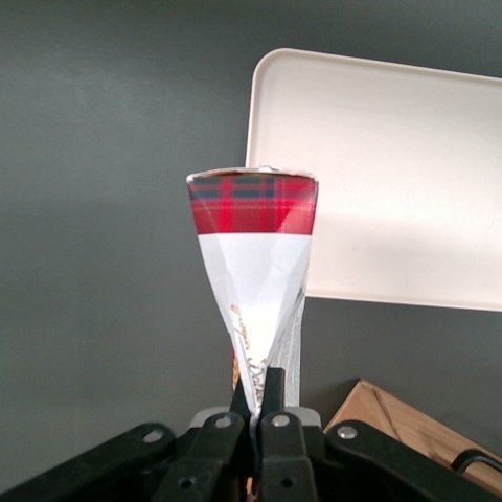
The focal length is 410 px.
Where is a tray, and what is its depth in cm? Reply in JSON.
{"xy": [442, 169], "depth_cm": 46.4}
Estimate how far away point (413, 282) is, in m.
0.49
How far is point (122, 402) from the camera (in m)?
0.50
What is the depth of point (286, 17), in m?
0.42
